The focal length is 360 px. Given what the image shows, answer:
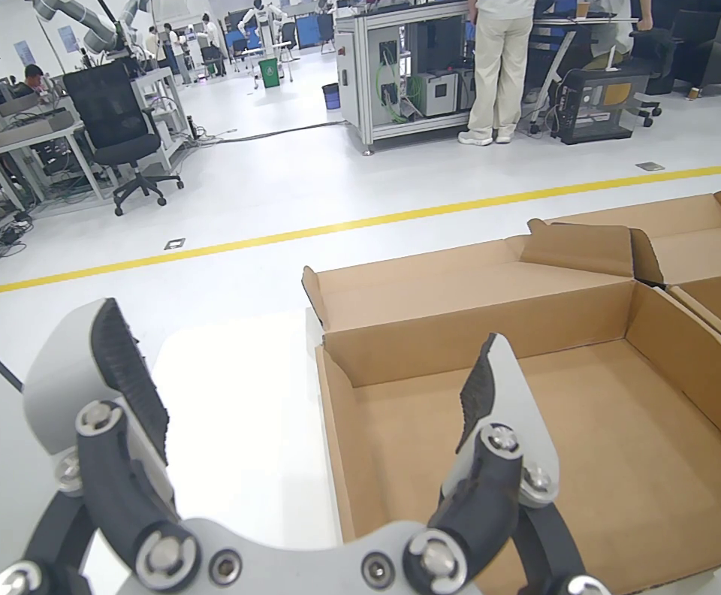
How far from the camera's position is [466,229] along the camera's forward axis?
6.554ft

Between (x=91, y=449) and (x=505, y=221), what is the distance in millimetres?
2161

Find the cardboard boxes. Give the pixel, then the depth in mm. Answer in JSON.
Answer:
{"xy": [404, 358], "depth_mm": 371}

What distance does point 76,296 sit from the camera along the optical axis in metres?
1.824

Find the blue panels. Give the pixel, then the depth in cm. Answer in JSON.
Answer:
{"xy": [22, 52], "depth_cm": 342.2}

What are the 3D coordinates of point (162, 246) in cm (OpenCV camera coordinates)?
(-128.5, -34.5, 218.5)

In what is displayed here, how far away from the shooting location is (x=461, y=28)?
3154mm

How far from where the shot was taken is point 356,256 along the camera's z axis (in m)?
1.874

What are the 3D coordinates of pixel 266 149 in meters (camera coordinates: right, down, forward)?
(-0.917, -1.461, 3.505)

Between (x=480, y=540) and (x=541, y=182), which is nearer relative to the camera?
(x=480, y=540)

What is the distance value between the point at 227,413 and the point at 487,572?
10.31 inches

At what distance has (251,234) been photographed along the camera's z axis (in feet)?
7.167

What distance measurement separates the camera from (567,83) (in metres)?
2.770

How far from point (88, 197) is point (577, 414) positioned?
160.20 inches

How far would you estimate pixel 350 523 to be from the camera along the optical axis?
207 millimetres

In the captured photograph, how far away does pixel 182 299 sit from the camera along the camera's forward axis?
5.610 ft

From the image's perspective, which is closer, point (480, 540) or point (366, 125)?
point (480, 540)

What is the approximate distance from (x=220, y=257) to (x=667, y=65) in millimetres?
3893

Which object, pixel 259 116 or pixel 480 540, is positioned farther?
pixel 259 116
